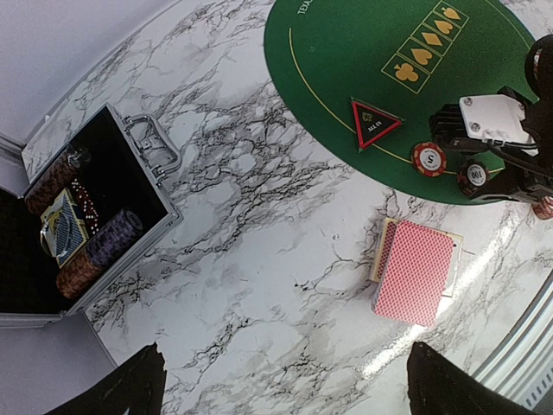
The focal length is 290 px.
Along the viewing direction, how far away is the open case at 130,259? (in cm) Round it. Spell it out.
thirty centimetres

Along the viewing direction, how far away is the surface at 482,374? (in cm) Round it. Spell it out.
twenty-five centimetres

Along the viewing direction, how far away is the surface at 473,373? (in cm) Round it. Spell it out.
twenty-five centimetres

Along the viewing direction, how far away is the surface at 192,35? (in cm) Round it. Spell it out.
thirty-eight centimetres

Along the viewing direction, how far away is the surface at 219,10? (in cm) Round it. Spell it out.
thirty-eight centimetres

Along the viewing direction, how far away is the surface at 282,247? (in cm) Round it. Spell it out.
thirty centimetres

